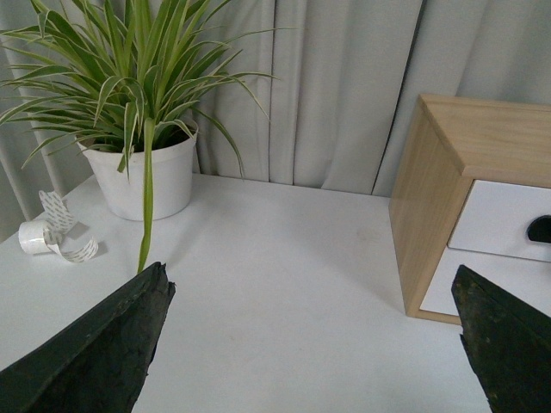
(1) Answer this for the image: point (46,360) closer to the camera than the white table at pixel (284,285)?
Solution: Yes
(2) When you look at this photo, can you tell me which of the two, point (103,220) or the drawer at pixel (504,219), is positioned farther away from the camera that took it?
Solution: point (103,220)
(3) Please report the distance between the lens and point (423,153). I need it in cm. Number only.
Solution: 45.2
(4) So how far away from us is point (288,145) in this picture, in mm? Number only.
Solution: 630
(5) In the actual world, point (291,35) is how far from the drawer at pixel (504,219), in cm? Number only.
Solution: 38.3
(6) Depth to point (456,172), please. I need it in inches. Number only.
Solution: 12.8
